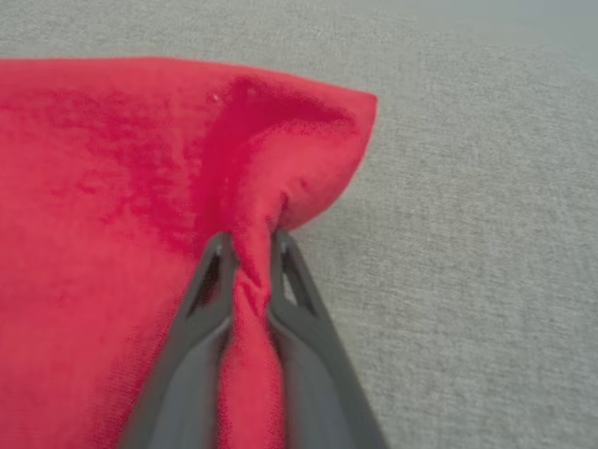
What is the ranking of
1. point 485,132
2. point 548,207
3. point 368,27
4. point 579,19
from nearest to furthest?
1. point 548,207
2. point 485,132
3. point 368,27
4. point 579,19

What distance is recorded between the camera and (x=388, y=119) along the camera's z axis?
0.201 meters

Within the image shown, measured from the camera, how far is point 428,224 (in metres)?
0.166

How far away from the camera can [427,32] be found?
0.273 metres

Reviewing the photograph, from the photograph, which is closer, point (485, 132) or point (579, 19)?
point (485, 132)

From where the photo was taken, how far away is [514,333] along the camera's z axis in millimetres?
145

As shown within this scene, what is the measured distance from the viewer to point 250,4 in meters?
0.264

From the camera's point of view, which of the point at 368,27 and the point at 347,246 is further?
the point at 368,27

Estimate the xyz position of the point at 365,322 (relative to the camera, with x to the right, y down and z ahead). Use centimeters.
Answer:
(1.8, 2.7, 13.7)

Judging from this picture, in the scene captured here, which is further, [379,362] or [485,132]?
[485,132]

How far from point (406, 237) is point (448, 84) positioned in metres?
0.106

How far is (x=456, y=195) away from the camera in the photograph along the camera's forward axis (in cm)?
17.8

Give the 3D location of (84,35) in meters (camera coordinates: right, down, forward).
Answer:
(-0.100, -0.089, 0.210)

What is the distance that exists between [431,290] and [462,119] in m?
0.095

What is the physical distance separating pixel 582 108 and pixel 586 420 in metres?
0.159

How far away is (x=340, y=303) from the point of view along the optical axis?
5.48 inches

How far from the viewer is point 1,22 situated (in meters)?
0.207

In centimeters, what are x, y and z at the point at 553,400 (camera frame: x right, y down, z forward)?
(6.5, 4.6, 13.5)

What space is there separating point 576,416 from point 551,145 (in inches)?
4.63

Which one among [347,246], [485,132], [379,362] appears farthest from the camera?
[485,132]

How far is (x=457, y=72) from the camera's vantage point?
243 millimetres

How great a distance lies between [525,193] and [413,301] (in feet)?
0.238

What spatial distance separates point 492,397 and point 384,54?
0.169 meters
